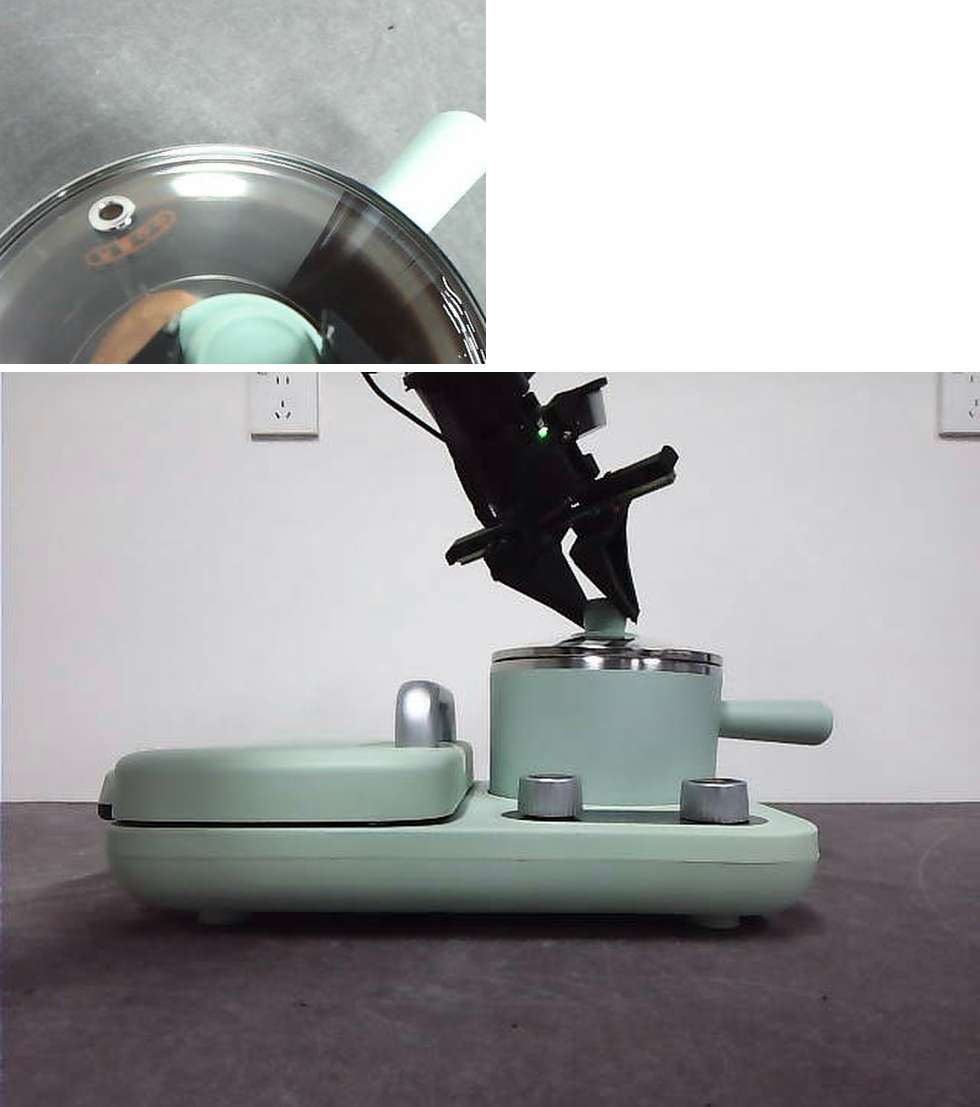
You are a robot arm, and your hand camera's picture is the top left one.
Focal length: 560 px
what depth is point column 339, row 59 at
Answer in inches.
15.7 in
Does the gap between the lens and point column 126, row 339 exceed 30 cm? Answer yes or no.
no
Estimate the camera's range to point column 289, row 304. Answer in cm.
17.8 cm
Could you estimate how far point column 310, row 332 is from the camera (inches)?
4.5 in
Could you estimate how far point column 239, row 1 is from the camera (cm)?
41.2 cm
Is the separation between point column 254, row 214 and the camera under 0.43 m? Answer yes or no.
yes
